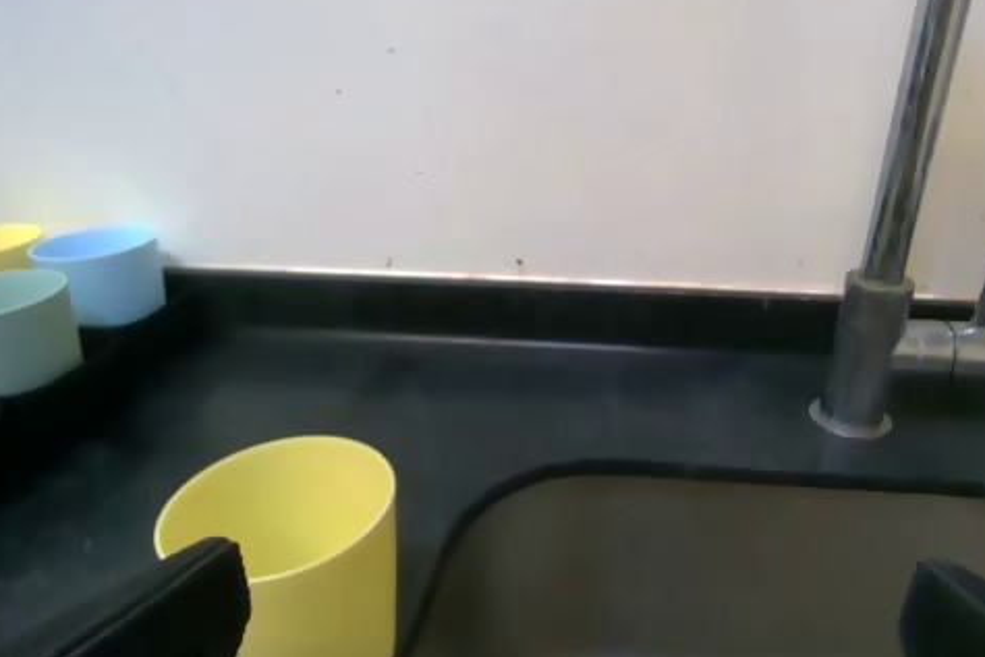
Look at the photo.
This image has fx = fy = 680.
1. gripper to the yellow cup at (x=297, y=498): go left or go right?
Left
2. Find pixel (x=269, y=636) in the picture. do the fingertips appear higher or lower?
Higher
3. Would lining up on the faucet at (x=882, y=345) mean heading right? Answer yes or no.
Yes
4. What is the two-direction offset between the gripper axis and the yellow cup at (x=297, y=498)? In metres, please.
0.113 metres left and 0.101 metres down
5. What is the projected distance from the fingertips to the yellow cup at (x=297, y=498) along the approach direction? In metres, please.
0.130 metres
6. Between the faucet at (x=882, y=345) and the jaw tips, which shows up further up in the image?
The faucet at (x=882, y=345)
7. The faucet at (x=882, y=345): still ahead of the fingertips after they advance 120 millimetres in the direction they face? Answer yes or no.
Yes
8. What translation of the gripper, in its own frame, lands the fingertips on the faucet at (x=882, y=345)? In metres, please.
0.167 metres right, 0.106 metres down and 0.273 metres forward
